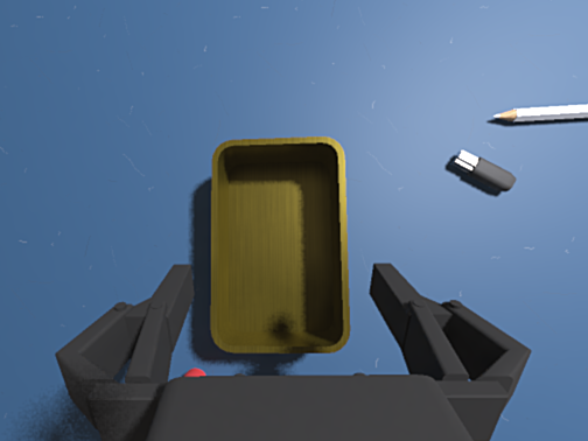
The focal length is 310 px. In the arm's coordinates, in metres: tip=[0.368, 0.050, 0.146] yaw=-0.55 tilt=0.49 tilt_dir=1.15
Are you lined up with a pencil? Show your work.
Pencil: pixel (546, 113)
Spot straight below the gripper: (283, 272)
Gap right in the image ≈ 0.217 m
Gap up in the image ≈ 0.127 m
Image right, in the arm's axes = (cos(yaw), sin(yaw)) = (cos(-0.55), sin(-0.55)) = (0.853, -0.523)
Image up, in the arm's axes = (-sin(yaw), cos(yaw)) = (0.523, 0.853)
Move = gap right × image right + gap up × image up = 0.217 × (0.853, -0.523) + 0.127 × (0.523, 0.853) = (0.252, -0.005) m
Target = tip + move = (0.368, 0.050) + (0.252, -0.005) = (0.620, 0.045) m
Distance to move = √(0.252² + (-0.005)²) = 0.252 m
Lined up (within 0.02 m)? 0.252 ≥ 0.02, so no
